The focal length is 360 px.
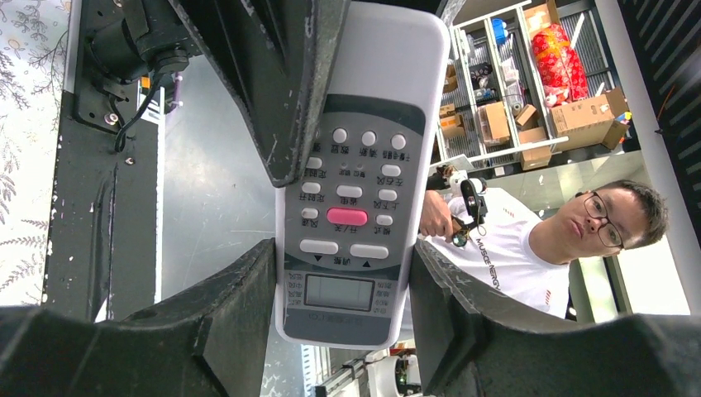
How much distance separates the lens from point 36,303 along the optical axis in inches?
13.05

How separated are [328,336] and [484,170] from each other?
406.8 centimetres

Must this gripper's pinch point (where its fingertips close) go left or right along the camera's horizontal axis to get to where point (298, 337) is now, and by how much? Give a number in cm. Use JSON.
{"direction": "left", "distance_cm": 2.0}

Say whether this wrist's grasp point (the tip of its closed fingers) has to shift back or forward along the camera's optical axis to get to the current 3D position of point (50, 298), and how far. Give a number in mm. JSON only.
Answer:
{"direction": "forward", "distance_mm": 193}

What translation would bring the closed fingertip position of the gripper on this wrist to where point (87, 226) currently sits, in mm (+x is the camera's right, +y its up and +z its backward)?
(-289, -8, -237)

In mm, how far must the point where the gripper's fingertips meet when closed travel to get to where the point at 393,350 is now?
1036

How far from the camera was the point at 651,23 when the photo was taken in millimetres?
3383

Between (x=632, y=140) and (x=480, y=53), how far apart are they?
5.966 ft

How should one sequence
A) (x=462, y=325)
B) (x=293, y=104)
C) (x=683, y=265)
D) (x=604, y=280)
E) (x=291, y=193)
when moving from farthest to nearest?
(x=604, y=280)
(x=683, y=265)
(x=291, y=193)
(x=293, y=104)
(x=462, y=325)

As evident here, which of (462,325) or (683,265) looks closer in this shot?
(462,325)

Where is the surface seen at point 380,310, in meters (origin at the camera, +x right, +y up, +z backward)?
(0.011, -0.043, -0.142)

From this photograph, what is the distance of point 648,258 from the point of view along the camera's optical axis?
348.3 centimetres

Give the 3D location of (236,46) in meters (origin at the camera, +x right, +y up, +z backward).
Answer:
(-0.035, 0.047, -0.107)

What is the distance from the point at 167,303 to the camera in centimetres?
8.1

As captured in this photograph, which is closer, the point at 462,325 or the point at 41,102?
the point at 462,325

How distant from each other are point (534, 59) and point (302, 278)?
426.0cm

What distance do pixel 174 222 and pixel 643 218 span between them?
88.4cm

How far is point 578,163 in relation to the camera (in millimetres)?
3733

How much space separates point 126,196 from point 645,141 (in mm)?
4462

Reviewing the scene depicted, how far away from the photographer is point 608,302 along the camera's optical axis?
3724mm

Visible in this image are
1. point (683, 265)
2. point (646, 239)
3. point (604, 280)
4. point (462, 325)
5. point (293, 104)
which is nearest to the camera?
point (462, 325)

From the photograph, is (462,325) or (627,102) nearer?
(462,325)

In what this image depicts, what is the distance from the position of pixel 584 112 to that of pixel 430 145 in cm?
399.0

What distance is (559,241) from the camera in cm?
82.2

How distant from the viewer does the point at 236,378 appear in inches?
3.27

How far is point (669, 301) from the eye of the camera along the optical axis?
337.8cm

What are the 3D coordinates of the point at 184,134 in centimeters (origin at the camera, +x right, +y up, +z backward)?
(-25.7, 10.4, -54.2)
